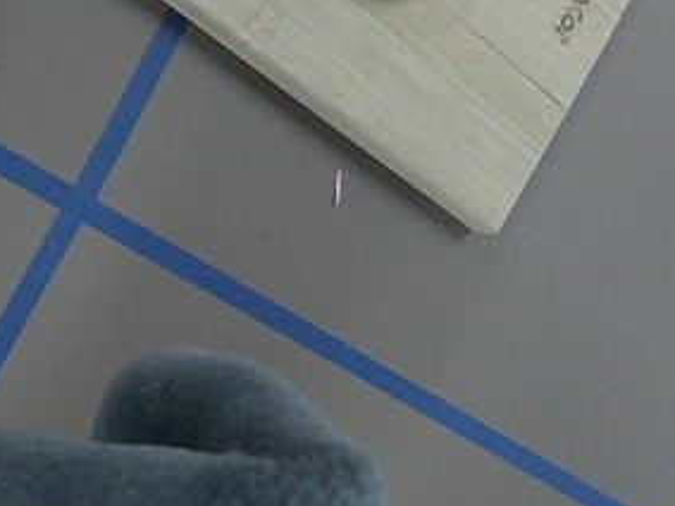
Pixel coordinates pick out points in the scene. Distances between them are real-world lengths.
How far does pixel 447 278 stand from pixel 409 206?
0.039 m

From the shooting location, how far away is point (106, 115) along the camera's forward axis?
0.410 metres

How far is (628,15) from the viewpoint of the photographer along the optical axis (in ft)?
1.734

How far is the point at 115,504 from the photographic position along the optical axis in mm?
148

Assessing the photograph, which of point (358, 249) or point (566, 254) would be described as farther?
point (566, 254)

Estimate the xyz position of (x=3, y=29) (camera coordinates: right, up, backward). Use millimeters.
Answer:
(-118, 79, -385)

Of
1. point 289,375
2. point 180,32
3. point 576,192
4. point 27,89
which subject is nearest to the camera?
point 27,89

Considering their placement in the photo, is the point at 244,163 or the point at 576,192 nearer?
the point at 244,163

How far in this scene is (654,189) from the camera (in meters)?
0.553

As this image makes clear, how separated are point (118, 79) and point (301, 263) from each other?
0.357ft

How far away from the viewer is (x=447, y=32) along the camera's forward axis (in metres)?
0.464

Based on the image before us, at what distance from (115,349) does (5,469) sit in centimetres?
26.2

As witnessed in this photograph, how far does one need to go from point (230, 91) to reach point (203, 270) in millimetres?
71

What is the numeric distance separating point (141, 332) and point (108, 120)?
84 millimetres

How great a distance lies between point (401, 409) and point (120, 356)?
0.137 meters

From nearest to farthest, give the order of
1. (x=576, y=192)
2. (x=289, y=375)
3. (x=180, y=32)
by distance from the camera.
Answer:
(x=180, y=32)
(x=289, y=375)
(x=576, y=192)

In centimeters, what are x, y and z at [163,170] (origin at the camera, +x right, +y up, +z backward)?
(-6.7, 3.2, -42.4)

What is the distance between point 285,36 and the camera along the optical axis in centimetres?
42.7

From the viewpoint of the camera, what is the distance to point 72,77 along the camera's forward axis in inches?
15.77

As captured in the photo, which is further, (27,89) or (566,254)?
(566,254)

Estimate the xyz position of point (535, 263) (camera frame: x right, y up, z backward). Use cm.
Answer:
(9.0, -0.5, -52.3)

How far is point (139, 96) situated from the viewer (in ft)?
1.364

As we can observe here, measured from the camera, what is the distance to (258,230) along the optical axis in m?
0.448
